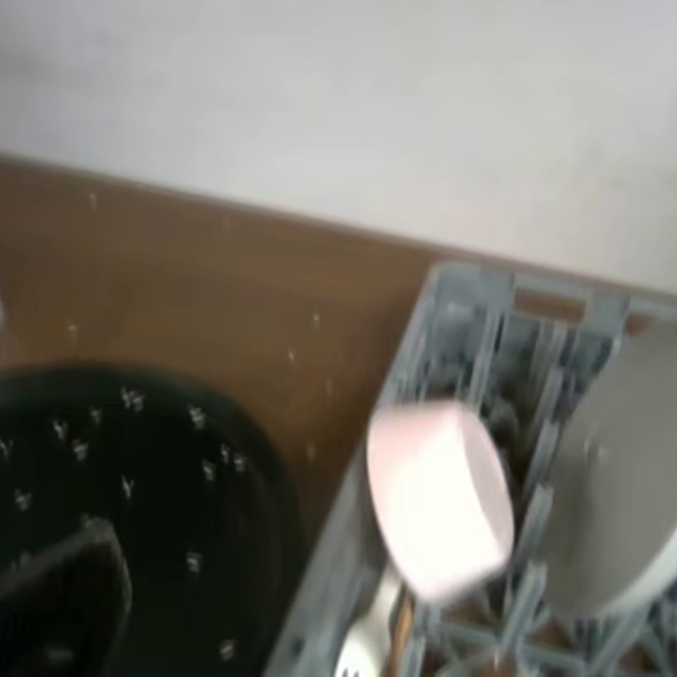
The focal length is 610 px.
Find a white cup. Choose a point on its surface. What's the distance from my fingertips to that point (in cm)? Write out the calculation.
Where the fingertips would meet: pixel (412, 561), depth ≈ 9.5 cm
White cup: pixel (439, 480), depth ≈ 32.7 cm
Ahead = object depth - fingertip depth = 32.7 - 9.5 = 23.2 cm
Right of the fingertips ≈ 1.4 cm
Down from the fingertips ≈ 4.2 cm
Straight-line distance = sqrt(ahead^2 + right^2 + down^2) = sqrt(23.2^2 + 1.4^2 + 4.2^2) = 23.6 cm
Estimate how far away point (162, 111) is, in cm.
72.7
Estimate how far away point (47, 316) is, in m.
0.578
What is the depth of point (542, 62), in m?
0.594
